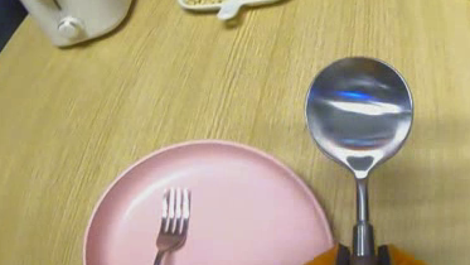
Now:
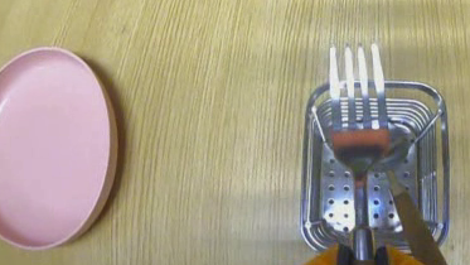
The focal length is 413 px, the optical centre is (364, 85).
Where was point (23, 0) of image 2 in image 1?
[149, 81]
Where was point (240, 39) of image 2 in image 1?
[449, 140]
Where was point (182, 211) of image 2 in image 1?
out of view
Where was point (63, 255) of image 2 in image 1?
out of view
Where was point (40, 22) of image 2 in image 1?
[181, 109]
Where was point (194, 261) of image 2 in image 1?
out of view
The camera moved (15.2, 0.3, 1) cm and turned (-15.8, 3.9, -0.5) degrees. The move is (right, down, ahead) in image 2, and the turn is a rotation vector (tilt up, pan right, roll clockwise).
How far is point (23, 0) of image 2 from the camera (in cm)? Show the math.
Match in image 1: (149, 81)
Lens distortion: too large to triangulate
Depth by eye ≈ 36.0 cm
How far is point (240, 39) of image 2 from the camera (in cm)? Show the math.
Match in image 1: (449, 140)
Lens distortion: too large to triangulate
Depth by eye ≈ 33.3 cm
